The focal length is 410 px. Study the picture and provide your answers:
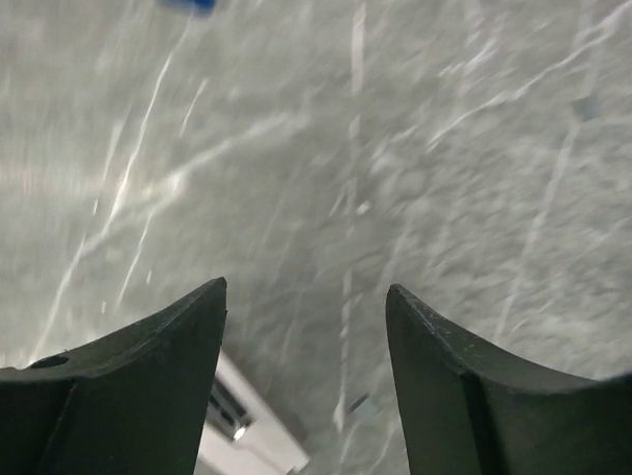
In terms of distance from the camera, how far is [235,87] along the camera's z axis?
25.7 centimetres

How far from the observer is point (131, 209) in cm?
24.0

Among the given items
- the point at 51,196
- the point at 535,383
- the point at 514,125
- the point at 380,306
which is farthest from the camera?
the point at 514,125

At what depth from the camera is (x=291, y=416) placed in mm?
264

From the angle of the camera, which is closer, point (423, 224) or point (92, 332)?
point (92, 332)

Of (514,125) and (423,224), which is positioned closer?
(423,224)

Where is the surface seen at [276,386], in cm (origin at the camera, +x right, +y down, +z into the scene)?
(-2.5, 9.6, 26.2)

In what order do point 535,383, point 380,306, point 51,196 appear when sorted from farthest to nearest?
point 380,306 > point 51,196 > point 535,383

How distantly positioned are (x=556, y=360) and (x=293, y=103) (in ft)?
0.939

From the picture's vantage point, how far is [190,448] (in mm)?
111

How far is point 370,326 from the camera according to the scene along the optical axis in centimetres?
28.0

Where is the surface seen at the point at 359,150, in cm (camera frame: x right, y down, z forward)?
(3.0, -5.9, 27.9)

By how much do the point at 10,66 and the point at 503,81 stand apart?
325 millimetres

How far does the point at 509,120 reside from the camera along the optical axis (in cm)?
31.4

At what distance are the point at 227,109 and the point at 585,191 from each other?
0.964 ft

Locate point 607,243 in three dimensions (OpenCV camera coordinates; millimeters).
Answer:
(248, 5, 340)

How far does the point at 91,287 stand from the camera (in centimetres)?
23.3

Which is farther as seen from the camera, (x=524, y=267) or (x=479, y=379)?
(x=524, y=267)

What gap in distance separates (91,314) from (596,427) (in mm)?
250

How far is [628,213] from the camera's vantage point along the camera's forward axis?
347 mm

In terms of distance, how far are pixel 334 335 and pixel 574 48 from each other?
0.306m

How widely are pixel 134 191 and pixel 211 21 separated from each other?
11.6 cm

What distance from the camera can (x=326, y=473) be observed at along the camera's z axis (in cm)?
27.0
